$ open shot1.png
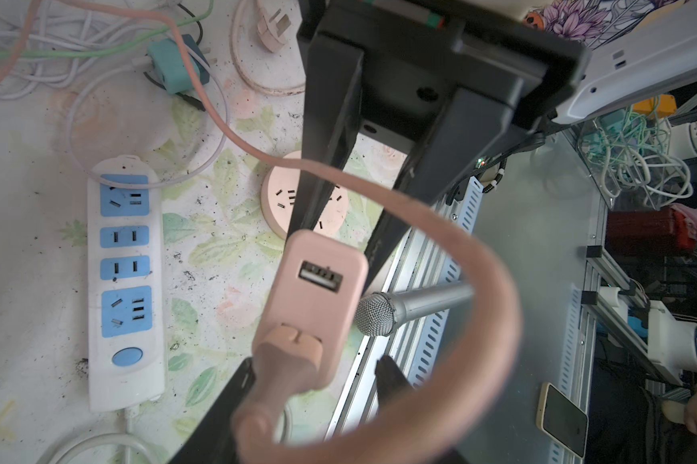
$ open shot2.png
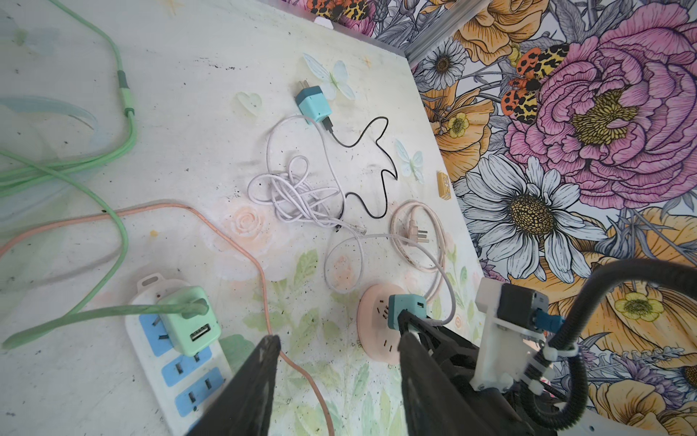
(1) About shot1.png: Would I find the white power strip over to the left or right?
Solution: left
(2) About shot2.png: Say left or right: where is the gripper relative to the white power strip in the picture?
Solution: right
